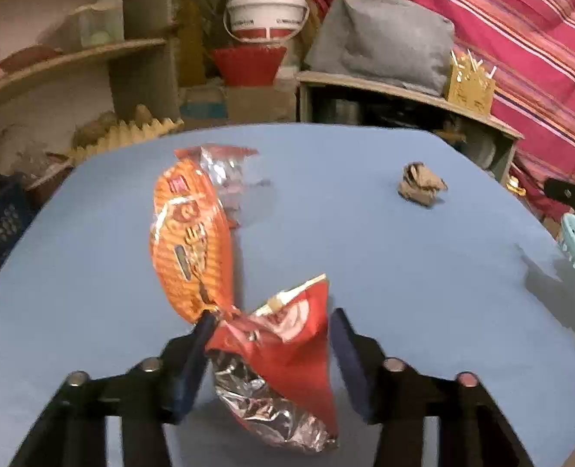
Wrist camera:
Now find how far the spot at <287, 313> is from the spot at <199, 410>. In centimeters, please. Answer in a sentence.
distance from the spot at <199, 410> to the spot at <287, 313> is roughly 7.5 centimetres
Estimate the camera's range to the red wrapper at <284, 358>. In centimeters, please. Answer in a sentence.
In camera coordinates, the red wrapper at <284, 358> has a depth of 9.9 centimetres.
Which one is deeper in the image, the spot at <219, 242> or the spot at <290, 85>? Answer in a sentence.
Seen from the camera, of the spot at <290, 85> and the spot at <219, 242> the further one is the spot at <290, 85>.
